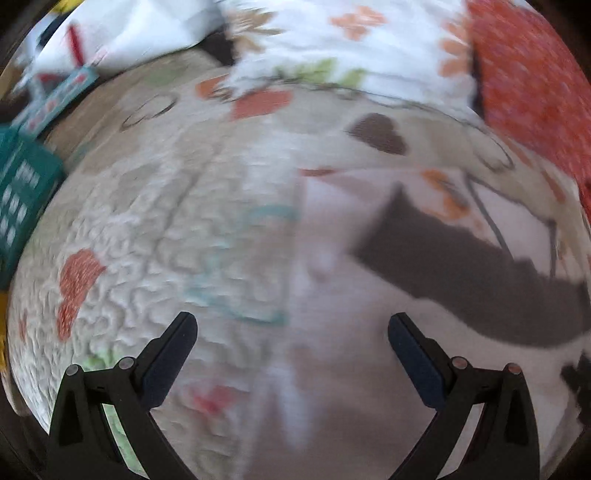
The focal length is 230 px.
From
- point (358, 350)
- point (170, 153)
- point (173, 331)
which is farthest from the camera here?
point (170, 153)

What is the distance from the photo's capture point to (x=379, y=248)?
149 millimetres

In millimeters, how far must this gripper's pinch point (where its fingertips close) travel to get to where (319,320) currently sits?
20

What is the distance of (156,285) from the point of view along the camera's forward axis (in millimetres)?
149

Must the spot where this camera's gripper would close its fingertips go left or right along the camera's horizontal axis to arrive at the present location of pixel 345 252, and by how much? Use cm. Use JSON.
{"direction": "right", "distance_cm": 3.6}

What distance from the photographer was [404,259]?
5.61 inches

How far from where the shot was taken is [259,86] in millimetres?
279

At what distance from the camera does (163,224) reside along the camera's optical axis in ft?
0.575

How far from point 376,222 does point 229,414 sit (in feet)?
0.536

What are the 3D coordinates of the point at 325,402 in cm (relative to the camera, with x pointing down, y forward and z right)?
(8.9, 10.7, 1.8)

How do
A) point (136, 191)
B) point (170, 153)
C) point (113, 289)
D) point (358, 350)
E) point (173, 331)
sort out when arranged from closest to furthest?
point (173, 331)
point (358, 350)
point (113, 289)
point (136, 191)
point (170, 153)

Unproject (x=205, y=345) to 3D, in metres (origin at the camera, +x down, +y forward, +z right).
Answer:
(0.063, 0.128, -0.056)

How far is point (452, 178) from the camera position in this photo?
188 mm

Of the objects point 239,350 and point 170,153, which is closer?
point 239,350

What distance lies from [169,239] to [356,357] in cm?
16.5

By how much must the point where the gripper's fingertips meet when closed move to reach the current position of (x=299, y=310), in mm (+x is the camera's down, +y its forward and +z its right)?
(6, 12, 4)

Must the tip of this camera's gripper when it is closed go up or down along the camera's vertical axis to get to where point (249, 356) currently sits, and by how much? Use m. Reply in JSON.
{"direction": "down", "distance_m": 0.032}

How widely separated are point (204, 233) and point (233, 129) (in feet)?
0.476

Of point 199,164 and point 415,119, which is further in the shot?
point 415,119

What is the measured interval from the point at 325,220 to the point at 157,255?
0.449 ft

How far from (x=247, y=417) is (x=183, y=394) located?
0.141ft

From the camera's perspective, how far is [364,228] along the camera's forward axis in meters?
0.158

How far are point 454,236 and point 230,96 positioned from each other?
327 millimetres

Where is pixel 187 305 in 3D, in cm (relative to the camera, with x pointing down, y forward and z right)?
(4.1, 14.3, -7.4)

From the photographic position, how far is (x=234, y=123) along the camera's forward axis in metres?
0.243

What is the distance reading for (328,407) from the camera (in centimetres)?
10.5
